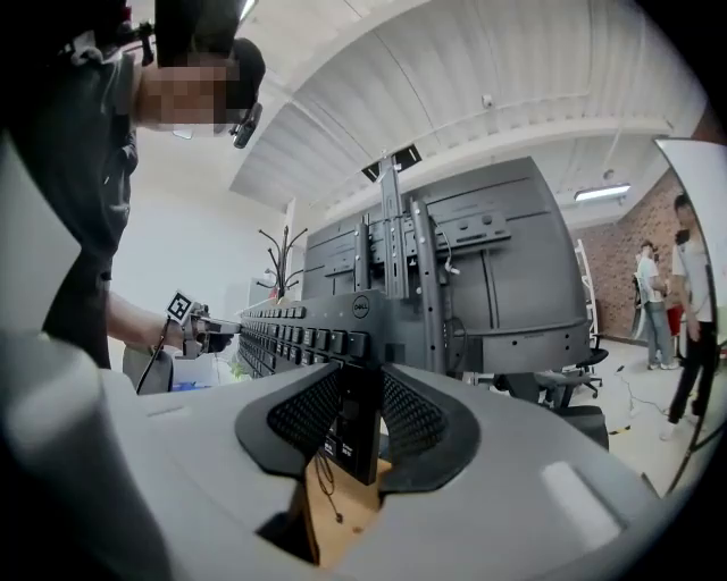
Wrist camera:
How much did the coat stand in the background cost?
Can't tell from the photo.
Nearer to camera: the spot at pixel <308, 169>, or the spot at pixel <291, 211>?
The spot at pixel <308, 169>, it seems.
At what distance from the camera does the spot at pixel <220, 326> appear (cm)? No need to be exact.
The spot at pixel <220, 326> sits about 33 cm away.
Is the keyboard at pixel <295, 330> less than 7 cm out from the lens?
no
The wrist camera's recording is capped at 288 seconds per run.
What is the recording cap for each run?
288 seconds
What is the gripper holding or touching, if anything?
The gripper is holding a black Dell keyboard between its jaws.
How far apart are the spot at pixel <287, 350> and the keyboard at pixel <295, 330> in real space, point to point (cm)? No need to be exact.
It's about 2 cm.
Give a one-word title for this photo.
Teamwork
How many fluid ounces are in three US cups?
Three US cups hold 24 US fluid ounces.
